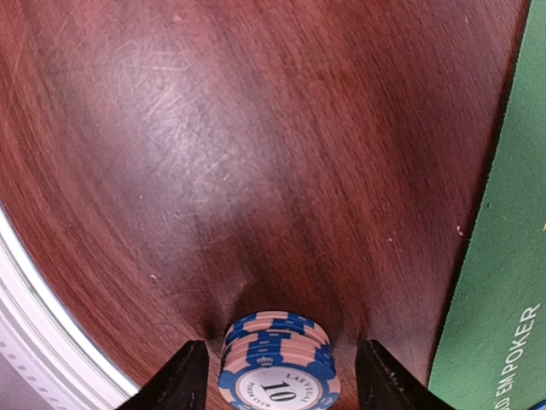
Prompt: Can you tell if the surface at (56, 301) is closer to the camera than the surface at (200, 10)?
1) Yes
2) No
Response: 2

Prompt: Which is at a greater distance from the camera, the surface at (130, 347) or the surface at (152, 62)?
1) the surface at (130, 347)
2) the surface at (152, 62)
Response: 1

Prompt: How far apart, point to point, are the surface at (517, 176) and the surface at (395, 97)?
1) 4.9 centimeters
2) 3.3 centimeters
Response: 1

